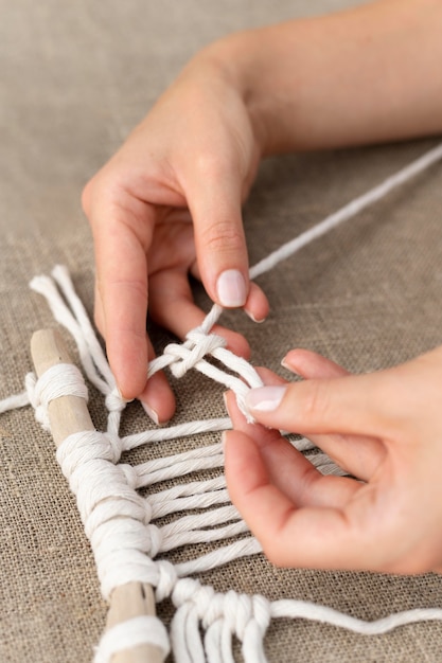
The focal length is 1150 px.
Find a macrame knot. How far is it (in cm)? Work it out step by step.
Position in the image: (192, 351)
Endpoints: (170, 364), (219, 336)
Apparent span = sqrt((219 - 170)^2 + (364 - 336)^2) = 56 px
True span: about 2.3 cm
Depth = focal length * true span / apparent span = 1150 * 2.3 / 56 = 47.2 cm
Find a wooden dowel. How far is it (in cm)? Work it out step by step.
Position in the image: (63, 428)
Endpoints: (40, 329), (145, 660)
Apparent span = sqrt((145 - 40)^2 + (660 - 329)^2) = 347 px
True span: about 13.3 cm
Depth = focal length * true span / apparent span = 1150 * 13.3 / 347 = 44.1 cm
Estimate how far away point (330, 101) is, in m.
0.582
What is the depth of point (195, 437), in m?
0.459
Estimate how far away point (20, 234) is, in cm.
55.2
